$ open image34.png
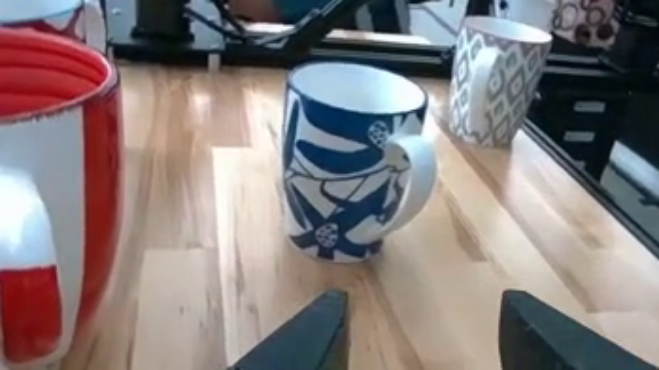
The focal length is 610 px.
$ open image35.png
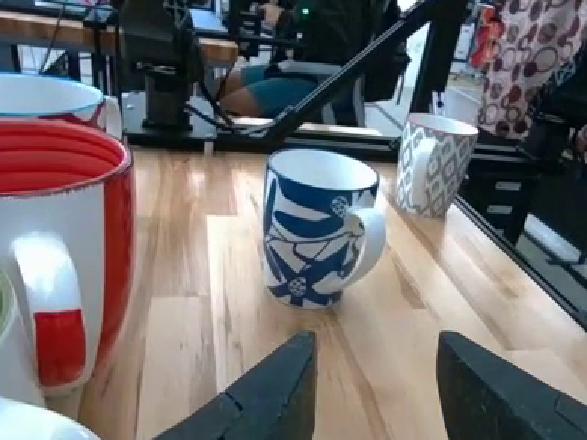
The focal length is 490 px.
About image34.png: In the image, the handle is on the left.
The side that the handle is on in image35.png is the left.
